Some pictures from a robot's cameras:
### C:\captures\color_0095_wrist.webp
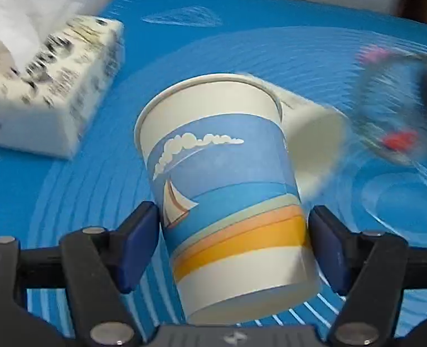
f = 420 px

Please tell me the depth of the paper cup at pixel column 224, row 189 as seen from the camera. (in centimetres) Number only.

13.4

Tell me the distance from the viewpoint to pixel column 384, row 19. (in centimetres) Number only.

50.3

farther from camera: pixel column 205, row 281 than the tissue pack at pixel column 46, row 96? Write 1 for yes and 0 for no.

0

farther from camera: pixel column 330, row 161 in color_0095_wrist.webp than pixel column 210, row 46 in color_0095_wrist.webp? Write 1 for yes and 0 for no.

0

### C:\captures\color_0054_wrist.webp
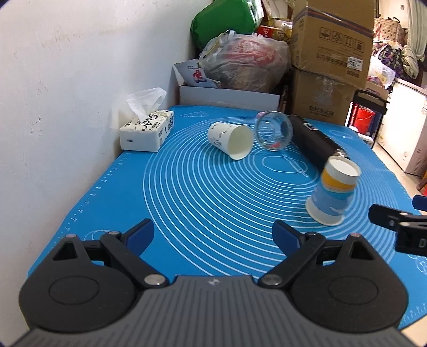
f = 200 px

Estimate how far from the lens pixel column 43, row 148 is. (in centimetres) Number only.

20.9

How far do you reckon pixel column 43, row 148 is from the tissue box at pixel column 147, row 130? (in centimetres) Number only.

21.1

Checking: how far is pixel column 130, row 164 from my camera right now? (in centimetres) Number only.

36.9

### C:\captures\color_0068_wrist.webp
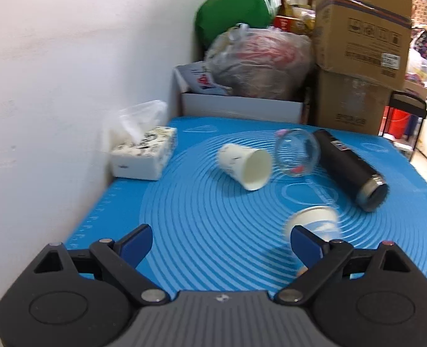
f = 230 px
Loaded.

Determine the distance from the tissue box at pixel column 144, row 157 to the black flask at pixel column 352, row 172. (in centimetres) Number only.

34.7

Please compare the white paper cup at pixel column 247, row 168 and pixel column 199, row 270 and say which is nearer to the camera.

pixel column 199, row 270

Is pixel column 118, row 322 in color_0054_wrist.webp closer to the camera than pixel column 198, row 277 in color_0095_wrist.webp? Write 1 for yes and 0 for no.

1

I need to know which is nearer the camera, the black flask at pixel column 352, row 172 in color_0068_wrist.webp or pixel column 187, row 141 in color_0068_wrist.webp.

black flask at pixel column 352, row 172 in color_0068_wrist.webp

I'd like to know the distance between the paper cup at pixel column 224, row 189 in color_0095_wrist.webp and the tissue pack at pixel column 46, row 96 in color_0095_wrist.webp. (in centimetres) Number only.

18.4

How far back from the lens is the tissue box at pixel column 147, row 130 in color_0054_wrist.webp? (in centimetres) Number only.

38.0

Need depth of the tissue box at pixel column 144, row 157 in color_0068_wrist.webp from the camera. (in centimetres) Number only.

38.0

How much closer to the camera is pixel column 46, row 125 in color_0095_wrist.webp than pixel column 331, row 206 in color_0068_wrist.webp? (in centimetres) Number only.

6.8

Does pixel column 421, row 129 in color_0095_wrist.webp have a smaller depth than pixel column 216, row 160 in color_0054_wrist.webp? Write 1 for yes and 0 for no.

1

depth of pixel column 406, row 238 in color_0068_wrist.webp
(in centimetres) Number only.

26.2

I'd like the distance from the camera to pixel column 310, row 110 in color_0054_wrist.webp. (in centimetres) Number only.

68.9

